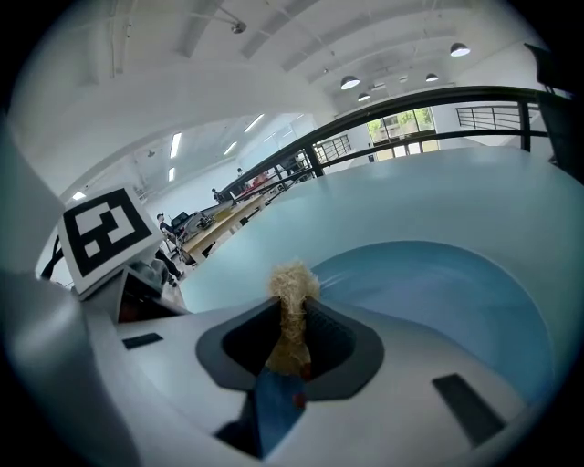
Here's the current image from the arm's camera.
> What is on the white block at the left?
A black-and-white square marker
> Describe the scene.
A gripper holds a tan, bristly-looking object with a blue lower part over a pale tabletop, where a round blue area is visible. Behind a black railing is a large white room with hanging lamps, a long cluttered workbench and bright windows.
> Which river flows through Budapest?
The Danube
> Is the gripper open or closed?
It is closed around an object.
> Quick one: depth of the point at (x=269, y=214)? Roughly is fine.
Roughly 565 mm from the viewpoint.
